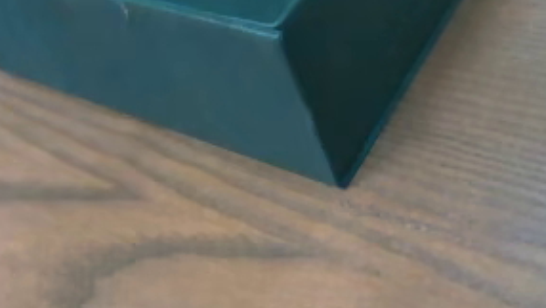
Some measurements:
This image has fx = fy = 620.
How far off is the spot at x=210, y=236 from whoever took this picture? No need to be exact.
The distance from the camera to the spot at x=210, y=236 comes out to 24 cm.

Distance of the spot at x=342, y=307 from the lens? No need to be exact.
The image puts the spot at x=342, y=307 at a depth of 21 cm.

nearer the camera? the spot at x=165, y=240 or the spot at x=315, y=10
Depth-wise, of the spot at x=165, y=240 and the spot at x=315, y=10, the nearer is the spot at x=315, y=10.

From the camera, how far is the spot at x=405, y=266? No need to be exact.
The spot at x=405, y=266 sits 21 cm from the camera.

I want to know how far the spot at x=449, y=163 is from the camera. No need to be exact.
Seen from the camera, the spot at x=449, y=163 lies at a depth of 23 cm.

